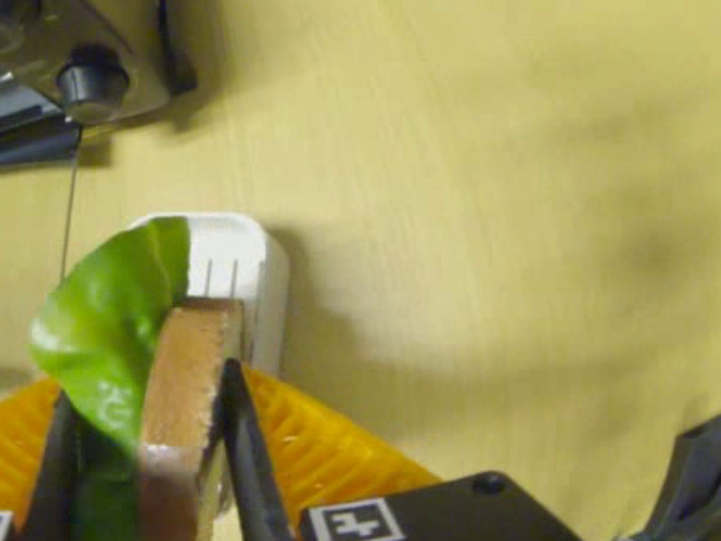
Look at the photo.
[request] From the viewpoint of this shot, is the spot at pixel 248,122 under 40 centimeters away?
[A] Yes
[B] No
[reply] A
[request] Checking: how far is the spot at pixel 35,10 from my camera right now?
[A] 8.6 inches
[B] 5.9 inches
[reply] B
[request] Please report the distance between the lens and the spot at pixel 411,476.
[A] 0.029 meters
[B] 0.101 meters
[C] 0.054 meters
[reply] B
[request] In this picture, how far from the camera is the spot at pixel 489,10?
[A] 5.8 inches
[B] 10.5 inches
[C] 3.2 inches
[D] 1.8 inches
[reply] B
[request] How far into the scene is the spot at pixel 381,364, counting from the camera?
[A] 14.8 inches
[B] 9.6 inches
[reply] B
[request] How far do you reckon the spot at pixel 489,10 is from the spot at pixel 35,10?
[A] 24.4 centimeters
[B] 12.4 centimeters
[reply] A
